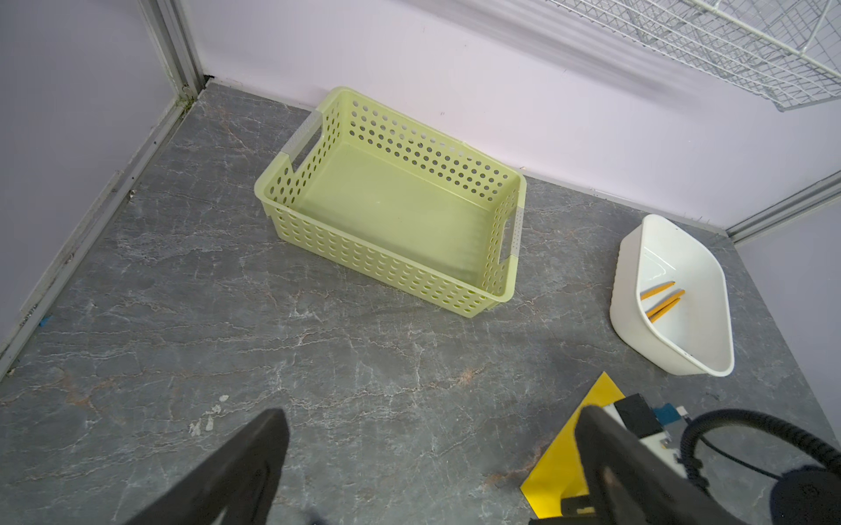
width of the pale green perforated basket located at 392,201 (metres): 0.30
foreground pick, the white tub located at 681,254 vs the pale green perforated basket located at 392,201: pale green perforated basket
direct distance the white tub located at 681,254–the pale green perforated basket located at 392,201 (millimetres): 525
